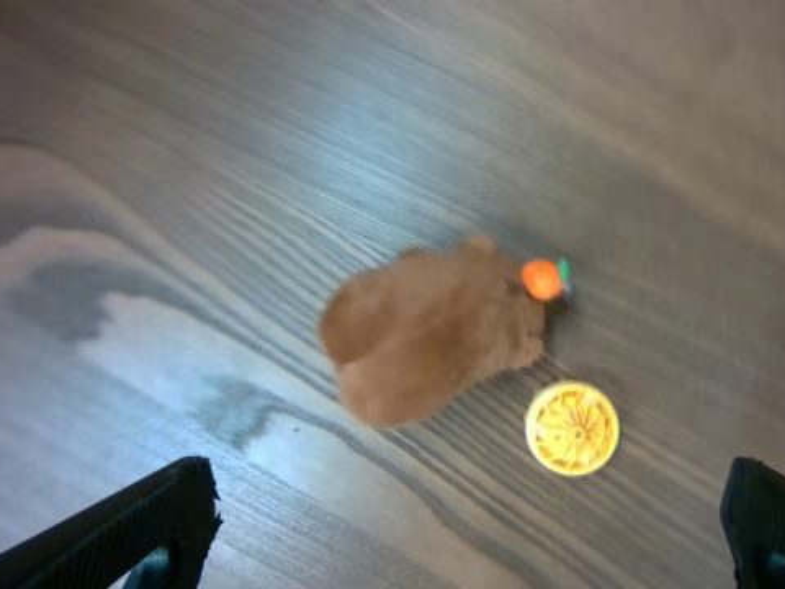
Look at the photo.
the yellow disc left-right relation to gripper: Right
